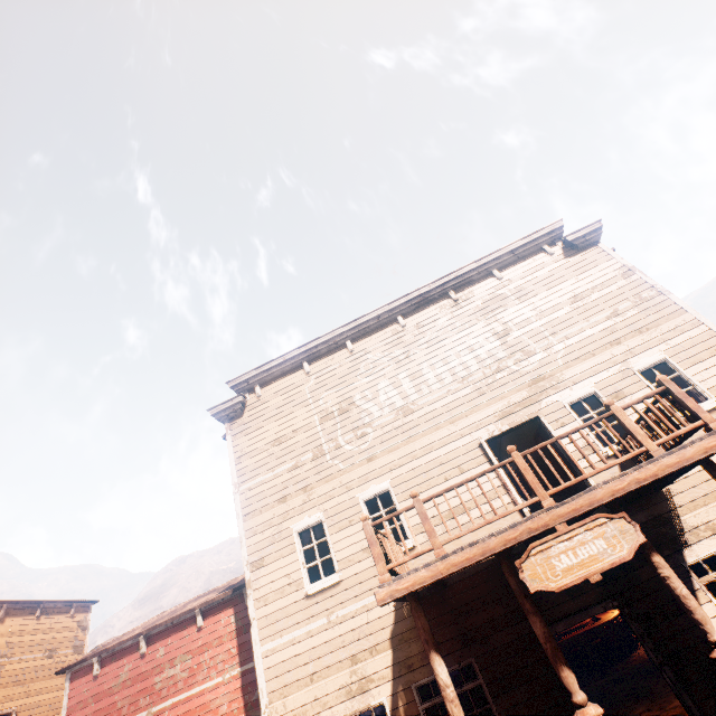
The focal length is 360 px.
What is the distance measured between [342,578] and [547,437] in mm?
6726

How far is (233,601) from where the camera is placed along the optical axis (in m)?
12.0

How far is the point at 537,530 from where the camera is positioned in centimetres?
545

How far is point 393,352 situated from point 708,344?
27.4 feet

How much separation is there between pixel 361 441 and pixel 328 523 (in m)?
2.37

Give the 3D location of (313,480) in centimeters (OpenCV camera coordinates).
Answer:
(-128, 354, 1036)

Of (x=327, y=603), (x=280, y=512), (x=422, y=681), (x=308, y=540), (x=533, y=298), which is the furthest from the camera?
(x=308, y=540)

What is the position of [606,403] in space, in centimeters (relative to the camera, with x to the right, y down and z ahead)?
(435, 79, 625)

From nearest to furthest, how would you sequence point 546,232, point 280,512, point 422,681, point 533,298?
point 422,681 → point 280,512 → point 533,298 → point 546,232

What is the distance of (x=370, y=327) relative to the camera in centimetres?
1268

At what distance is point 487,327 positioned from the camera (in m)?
11.5

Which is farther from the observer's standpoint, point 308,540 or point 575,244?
point 308,540

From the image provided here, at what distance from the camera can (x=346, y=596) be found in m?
8.57

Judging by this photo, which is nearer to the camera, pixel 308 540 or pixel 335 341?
pixel 335 341

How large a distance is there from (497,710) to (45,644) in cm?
2127

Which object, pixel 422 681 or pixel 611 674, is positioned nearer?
pixel 422 681

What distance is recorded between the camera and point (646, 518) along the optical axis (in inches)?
305

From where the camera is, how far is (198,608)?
1197 centimetres

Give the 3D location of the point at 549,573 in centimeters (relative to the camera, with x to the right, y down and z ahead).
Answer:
(276, 310, 515)

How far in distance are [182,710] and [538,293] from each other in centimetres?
1686

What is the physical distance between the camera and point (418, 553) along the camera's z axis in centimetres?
587

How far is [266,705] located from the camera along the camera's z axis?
7.88 meters

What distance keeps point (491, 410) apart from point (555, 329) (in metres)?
3.27
